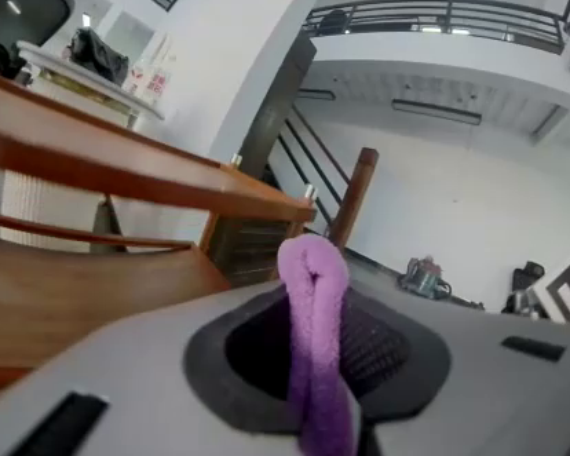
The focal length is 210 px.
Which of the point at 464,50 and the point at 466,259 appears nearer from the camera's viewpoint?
the point at 464,50

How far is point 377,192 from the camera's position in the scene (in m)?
2.859

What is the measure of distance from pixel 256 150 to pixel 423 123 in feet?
9.969

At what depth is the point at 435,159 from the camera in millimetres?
2335

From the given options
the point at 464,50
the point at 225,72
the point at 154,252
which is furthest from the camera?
the point at 464,50

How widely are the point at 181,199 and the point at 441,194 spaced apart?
10.069 feet

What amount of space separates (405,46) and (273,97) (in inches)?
80.64

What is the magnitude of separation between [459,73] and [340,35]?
160.9 centimetres

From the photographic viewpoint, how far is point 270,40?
51.8cm

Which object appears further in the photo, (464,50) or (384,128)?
(384,128)

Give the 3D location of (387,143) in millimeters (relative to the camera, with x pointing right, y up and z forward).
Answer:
(1584, 1258, 2764)

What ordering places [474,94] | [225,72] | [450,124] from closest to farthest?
[225,72] → [474,94] → [450,124]

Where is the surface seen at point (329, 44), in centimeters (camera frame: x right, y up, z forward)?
(53.8, 235.4, 197.8)

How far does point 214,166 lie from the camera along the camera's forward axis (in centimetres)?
37.5

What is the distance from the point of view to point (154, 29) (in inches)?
93.79

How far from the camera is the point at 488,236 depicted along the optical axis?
1931 millimetres

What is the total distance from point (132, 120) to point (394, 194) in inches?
123.44

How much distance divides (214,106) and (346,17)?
10.733 ft

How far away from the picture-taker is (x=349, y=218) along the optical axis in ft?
5.720

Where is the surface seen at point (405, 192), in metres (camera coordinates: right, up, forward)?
(1.701, 0.455, 2.607)

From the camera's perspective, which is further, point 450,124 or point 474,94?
point 450,124

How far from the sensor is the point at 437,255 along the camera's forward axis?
2.328 meters

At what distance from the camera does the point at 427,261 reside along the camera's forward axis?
2.190 m
